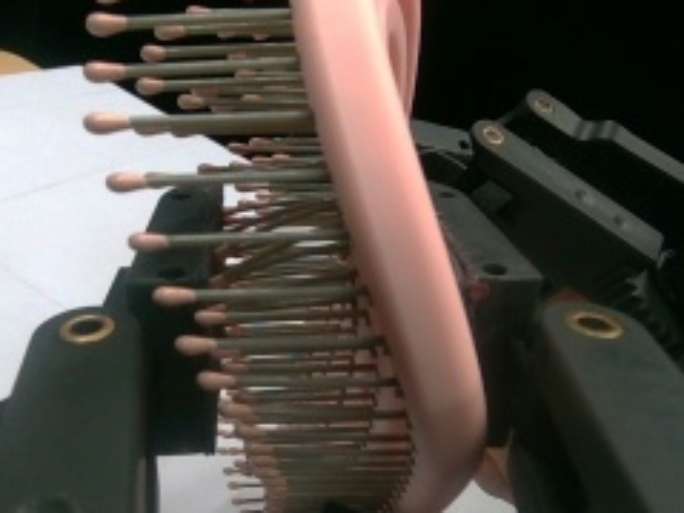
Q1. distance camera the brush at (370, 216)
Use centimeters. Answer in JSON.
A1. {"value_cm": 7.1}

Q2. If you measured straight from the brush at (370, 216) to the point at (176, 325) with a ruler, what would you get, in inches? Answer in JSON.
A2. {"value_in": 1.3}

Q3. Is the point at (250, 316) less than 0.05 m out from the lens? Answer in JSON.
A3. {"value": false}

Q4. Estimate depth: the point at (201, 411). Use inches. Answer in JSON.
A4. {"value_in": 3.4}

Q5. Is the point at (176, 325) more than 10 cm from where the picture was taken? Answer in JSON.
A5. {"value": false}

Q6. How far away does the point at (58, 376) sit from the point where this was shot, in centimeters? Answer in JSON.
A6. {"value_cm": 6.6}

